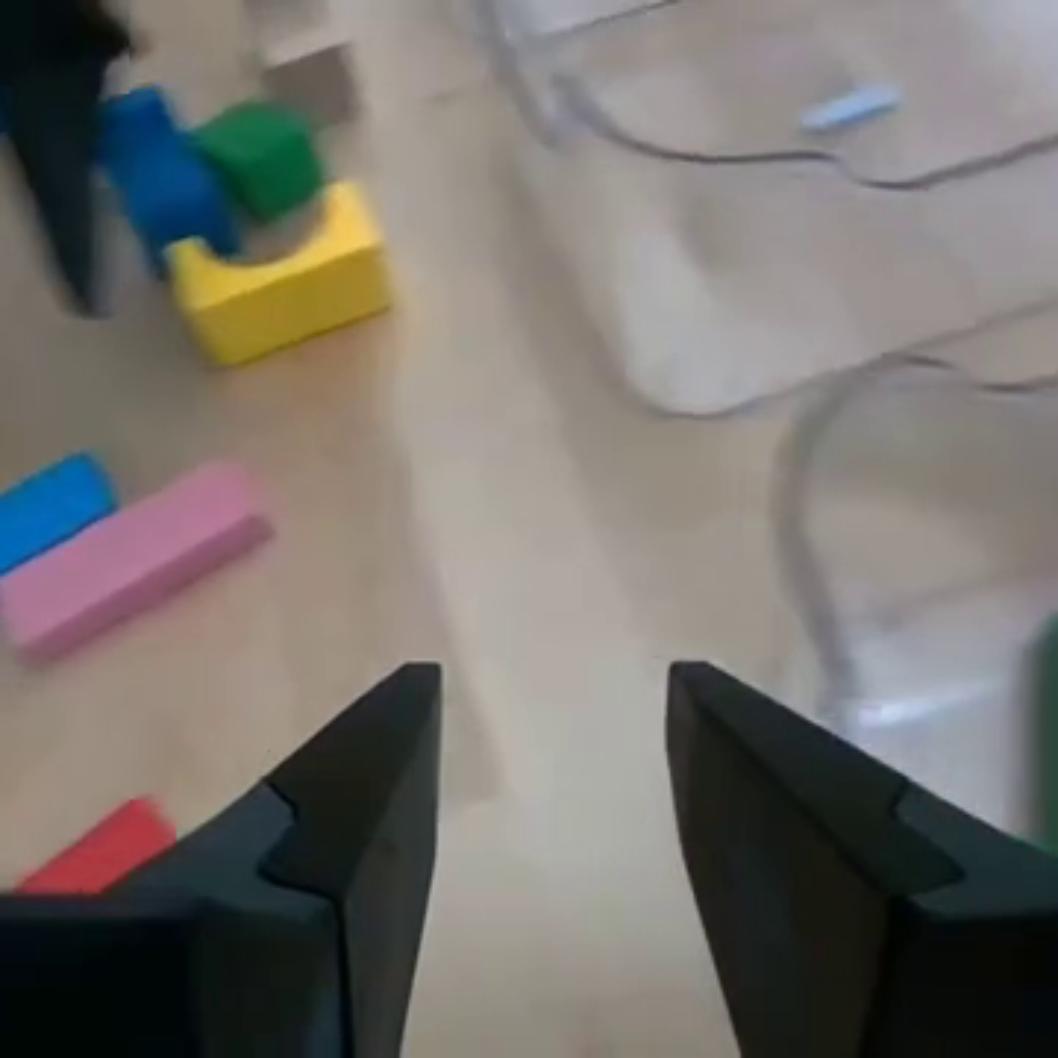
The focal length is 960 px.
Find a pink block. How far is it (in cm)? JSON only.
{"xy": [121, 568], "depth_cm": 26.2}
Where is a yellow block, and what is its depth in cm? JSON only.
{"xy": [260, 307], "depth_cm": 28.8}
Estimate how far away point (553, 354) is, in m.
0.292
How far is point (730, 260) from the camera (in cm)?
29.9
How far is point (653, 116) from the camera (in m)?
0.331
